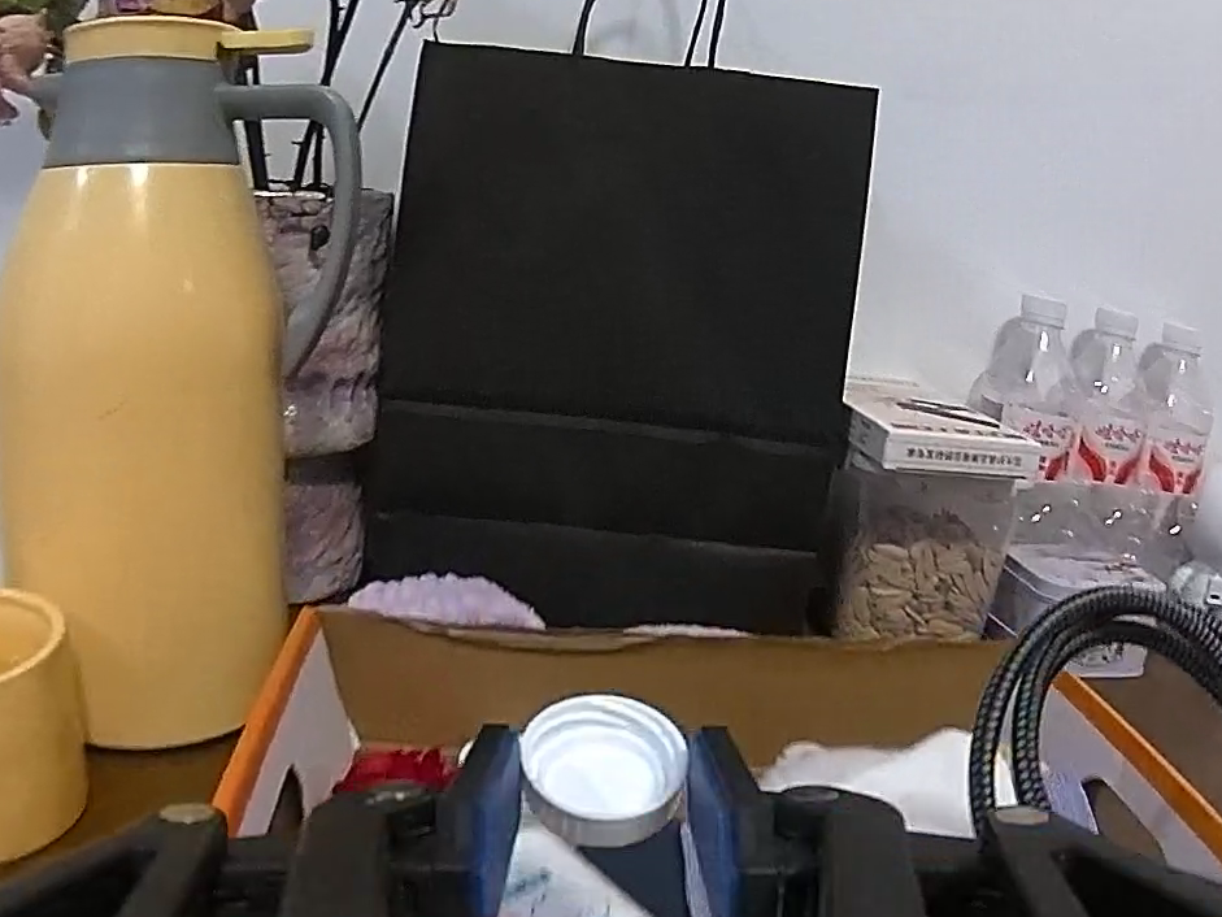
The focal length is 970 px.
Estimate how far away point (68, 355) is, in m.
0.33
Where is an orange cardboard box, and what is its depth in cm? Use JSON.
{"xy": [734, 659], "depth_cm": 40.4}
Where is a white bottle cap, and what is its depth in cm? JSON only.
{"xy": [604, 766], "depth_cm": 16.0}
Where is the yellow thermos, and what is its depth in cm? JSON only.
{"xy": [137, 442], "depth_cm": 34.8}
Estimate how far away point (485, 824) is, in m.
0.11
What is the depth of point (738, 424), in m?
0.52
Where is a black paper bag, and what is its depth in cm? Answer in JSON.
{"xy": [630, 338], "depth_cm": 51.1}
